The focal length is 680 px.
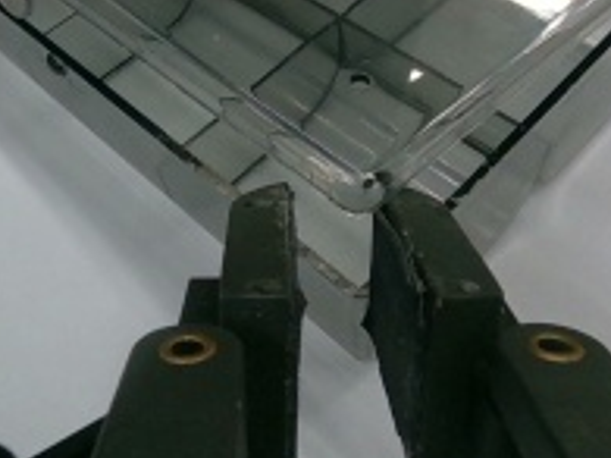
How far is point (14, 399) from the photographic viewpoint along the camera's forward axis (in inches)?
6.09

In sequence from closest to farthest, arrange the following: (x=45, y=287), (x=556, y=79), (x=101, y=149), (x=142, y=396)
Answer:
(x=142, y=396) → (x=556, y=79) → (x=45, y=287) → (x=101, y=149)

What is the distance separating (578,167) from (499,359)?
0.116m

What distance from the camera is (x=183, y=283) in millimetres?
166

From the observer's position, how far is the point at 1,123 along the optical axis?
20.1 centimetres

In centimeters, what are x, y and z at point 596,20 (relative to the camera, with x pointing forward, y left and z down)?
(13.5, -5.8, -4.1)

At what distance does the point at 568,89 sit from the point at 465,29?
75mm

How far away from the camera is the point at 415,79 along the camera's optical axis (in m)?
0.187

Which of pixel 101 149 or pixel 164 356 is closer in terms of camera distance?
pixel 164 356

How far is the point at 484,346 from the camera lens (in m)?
0.075

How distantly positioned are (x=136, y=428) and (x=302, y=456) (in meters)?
0.089

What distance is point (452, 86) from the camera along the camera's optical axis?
0.184 meters

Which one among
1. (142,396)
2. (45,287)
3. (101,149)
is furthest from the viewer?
(101,149)

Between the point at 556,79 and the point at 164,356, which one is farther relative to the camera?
the point at 556,79

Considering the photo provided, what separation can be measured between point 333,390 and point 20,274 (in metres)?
0.086

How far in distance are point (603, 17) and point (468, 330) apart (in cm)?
9.2

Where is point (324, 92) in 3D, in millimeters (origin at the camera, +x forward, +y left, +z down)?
(186, -5, -37)

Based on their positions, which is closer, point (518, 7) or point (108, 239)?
point (108, 239)

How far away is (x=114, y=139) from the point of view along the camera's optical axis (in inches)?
6.81

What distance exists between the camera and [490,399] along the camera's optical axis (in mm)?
74

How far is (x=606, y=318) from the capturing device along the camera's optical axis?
0.152 m

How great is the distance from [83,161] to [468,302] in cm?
14.4

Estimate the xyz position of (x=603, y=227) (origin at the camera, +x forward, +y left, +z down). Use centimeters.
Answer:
(16.3, -7.1, 0.0)
